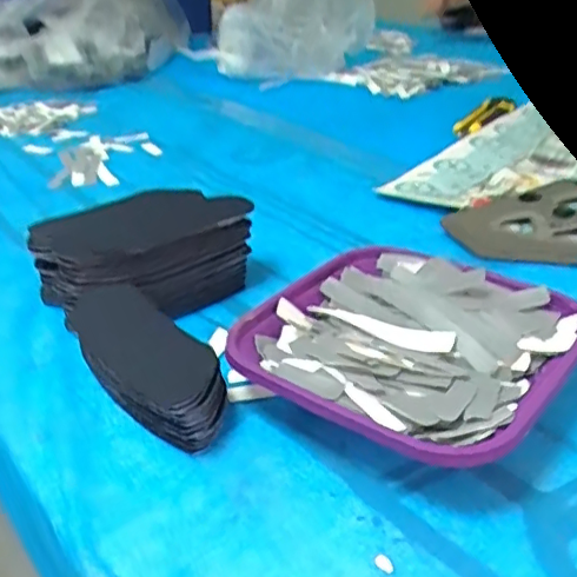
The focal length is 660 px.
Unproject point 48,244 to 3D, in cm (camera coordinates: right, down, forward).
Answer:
(-18.4, -3.4, 50.3)

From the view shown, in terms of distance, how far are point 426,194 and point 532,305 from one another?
0.954ft

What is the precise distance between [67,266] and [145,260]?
55mm

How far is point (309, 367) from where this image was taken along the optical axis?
0.384 m

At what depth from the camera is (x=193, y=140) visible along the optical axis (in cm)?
94.8

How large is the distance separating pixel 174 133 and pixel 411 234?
0.456 meters

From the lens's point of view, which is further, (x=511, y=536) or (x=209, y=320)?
(x=209, y=320)

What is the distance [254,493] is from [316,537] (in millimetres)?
46

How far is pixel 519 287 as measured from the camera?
446mm

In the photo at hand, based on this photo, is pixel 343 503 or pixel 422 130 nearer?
pixel 343 503

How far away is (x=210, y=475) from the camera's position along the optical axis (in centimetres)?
36.4

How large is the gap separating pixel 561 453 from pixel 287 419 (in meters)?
0.158

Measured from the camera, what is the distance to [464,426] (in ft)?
1.125

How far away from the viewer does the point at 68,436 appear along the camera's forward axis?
1.271 ft

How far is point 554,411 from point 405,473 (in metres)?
0.110

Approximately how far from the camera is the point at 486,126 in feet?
2.975

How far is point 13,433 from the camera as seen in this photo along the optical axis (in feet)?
1.306

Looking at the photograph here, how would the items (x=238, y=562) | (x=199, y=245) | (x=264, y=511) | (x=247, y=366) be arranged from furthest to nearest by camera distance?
1. (x=199, y=245)
2. (x=247, y=366)
3. (x=264, y=511)
4. (x=238, y=562)

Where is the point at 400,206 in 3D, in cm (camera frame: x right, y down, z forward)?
(11.8, -8.6, 69.2)

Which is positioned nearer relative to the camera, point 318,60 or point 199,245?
point 199,245

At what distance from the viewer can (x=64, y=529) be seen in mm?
328

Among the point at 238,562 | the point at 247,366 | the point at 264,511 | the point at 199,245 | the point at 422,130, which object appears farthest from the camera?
the point at 422,130

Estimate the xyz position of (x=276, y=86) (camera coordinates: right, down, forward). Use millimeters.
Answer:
(-23, -369, 1205)
